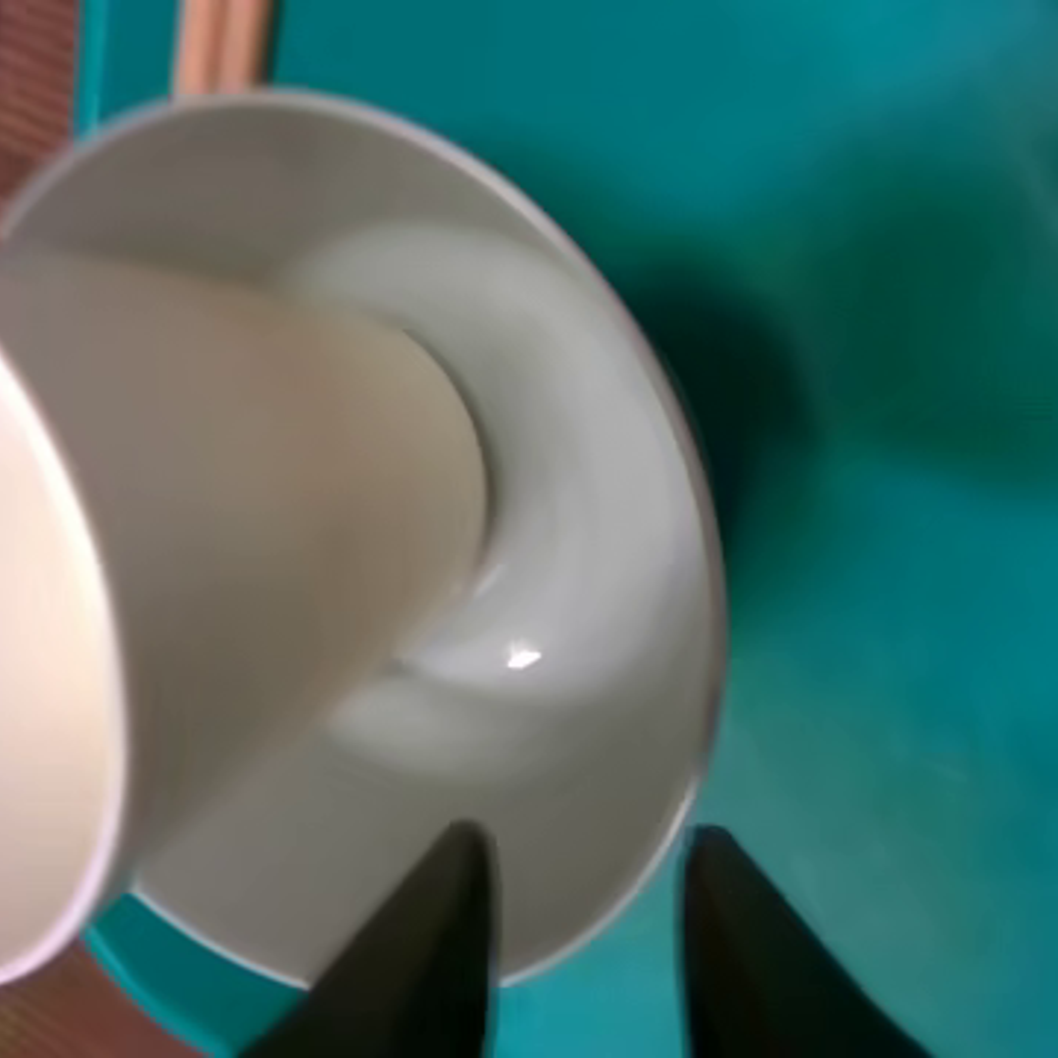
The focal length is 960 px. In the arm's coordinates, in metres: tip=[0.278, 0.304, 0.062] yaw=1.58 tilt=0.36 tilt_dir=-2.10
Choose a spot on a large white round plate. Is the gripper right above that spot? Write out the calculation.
Large white round plate: pixel (536, 724)
Going straight down, the gripper lands at: (663, 730)
Error right in the picture: about -0.025 m
Error up in the picture: about -0.013 m
Picture right, in the arm's axes = (cos(yaw), sin(yaw)) = (cos(1.58), sin(1.58)) = (-0.009, 1.000)
Picture up, in the arm's axes = (-sin(yaw), cos(yaw)) = (-1.000, -0.009)
Move = error right * picture right + error up * picture up = -0.025 * (-0.009, 1.000) + (-0.013) * (-1.000, -0.009) = (0.013, -0.025) m
New position = tip + move = (0.278, 0.304) + (0.013, -0.025) = (0.291, 0.279) m
Distance to move = sqrt(0.013^2 + (-0.025)^2) = 0.028 m
Lined up (within 0.02 m)? 0.028 >= 0.02, so no
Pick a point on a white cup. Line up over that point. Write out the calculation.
White cup: pixel (72, 489)
Going straight down, the gripper lands at: (663, 730)
Error right in the picture: about -0.034 m
Error up in the picture: about 0.041 m
Picture right, in the arm's axes = (cos(yaw), sin(yaw)) = (cos(1.58), sin(1.58)) = (-0.009, 1.000)
Picture up, in the arm's axes = (-sin(yaw), cos(yaw)) = (-1.000, -0.009)
Move = error right * picture right + error up * picture up = -0.034 * (-0.009, 1.000) + 0.041 * (-1.000, -0.009) = (-0.041, -0.034) m
New position = tip + move = (0.278, 0.304) + (-0.041, -0.034) = (0.237, 0.270) m
Distance to move = sqrt((-0.041)^2 + (-0.034)^2) = 0.053 m
Already lined up (within 0.02 m)? 0.053 >= 0.02, so no
